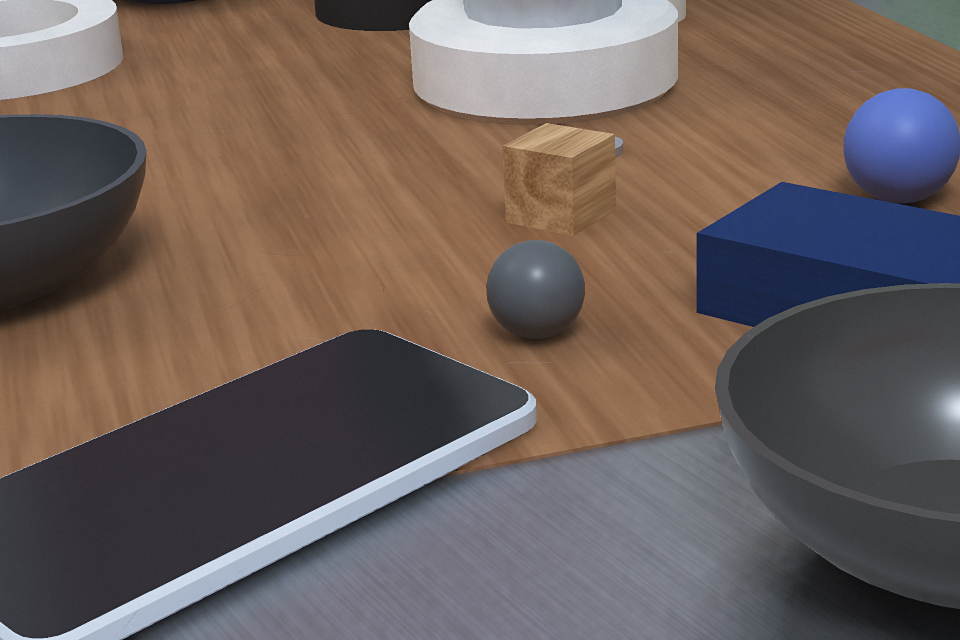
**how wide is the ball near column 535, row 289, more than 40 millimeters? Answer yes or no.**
No

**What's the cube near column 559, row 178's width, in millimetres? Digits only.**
39

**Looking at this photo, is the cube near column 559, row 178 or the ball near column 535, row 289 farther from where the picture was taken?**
cube

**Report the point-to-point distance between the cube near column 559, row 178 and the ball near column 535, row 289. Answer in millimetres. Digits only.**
96

